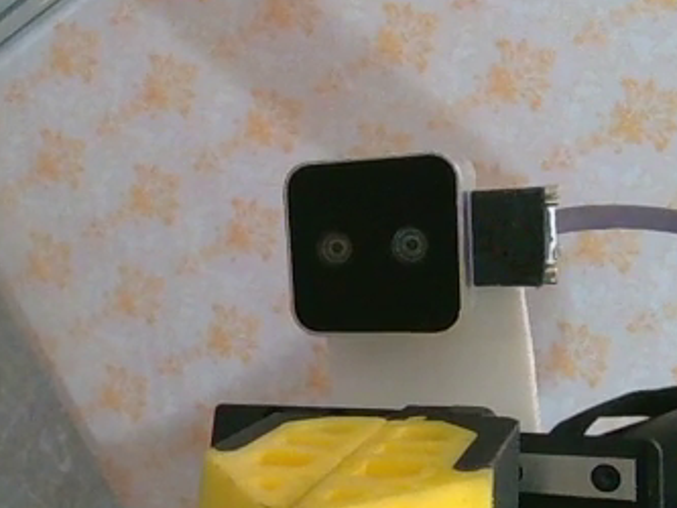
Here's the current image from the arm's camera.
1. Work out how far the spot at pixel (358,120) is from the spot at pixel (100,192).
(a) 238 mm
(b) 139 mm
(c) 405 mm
(a) 238 mm
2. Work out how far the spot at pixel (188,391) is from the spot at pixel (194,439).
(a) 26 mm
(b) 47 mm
(b) 47 mm
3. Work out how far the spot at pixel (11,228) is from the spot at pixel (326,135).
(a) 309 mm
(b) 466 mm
(a) 309 mm
